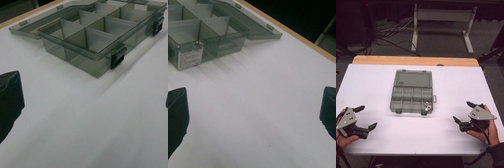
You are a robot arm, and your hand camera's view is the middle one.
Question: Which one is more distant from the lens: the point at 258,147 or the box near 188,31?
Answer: box near 188,31

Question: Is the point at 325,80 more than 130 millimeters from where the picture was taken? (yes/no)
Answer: yes

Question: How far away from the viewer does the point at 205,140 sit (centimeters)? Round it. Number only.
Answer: 14

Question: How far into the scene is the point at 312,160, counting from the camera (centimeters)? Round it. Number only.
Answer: 17

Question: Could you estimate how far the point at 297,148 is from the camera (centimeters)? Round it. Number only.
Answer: 18

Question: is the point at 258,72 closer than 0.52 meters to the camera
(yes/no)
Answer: yes

